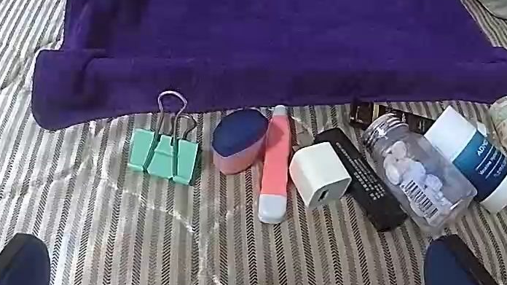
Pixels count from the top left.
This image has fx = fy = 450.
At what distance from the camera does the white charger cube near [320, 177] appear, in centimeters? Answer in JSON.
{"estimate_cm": 25.3}

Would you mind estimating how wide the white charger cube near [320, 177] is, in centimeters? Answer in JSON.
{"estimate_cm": 3.1}

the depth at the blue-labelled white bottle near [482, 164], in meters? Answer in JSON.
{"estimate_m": 0.256}

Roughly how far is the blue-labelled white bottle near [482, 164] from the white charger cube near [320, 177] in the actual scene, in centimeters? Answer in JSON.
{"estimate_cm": 11.0}

